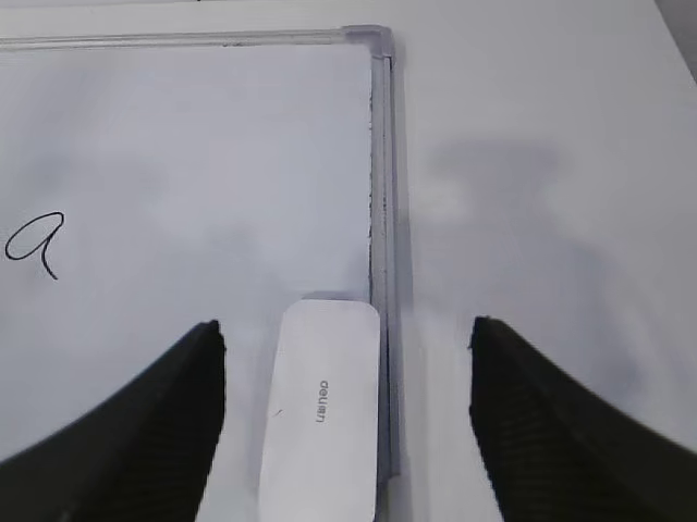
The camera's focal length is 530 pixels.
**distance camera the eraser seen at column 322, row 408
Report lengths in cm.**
30.4cm

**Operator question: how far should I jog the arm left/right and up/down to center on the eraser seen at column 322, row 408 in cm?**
left 1.1cm, down 13.9cm

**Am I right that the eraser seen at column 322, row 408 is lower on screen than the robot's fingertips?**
yes

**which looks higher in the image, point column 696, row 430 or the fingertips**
the fingertips

